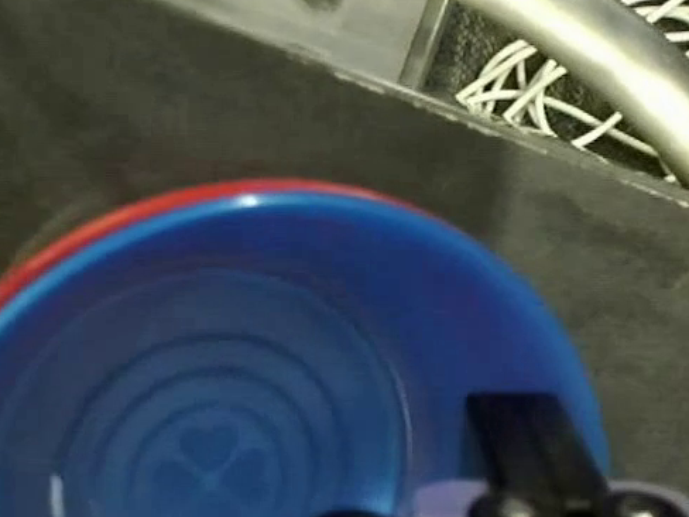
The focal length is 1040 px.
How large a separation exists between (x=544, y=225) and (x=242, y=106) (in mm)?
68

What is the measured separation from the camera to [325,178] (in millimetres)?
210

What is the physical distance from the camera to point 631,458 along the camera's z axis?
23.9 cm

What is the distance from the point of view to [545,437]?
148 millimetres

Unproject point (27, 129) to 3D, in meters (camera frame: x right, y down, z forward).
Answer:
(-0.060, -0.024, 0.197)

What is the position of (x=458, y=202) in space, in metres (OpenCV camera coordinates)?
(0.023, -0.011, 0.216)

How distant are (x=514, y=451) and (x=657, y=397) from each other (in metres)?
0.104

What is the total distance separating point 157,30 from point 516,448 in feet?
0.344

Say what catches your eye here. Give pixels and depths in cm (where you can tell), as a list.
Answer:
- blue bowl (208, 339): 19.7 cm
- pink bowl (106, 223)

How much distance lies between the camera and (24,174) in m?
0.199

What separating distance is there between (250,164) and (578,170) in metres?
0.068

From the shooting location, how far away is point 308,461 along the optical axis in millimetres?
206

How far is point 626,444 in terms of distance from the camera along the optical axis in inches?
9.36

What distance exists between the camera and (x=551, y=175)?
218mm

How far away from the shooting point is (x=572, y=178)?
21.9 cm
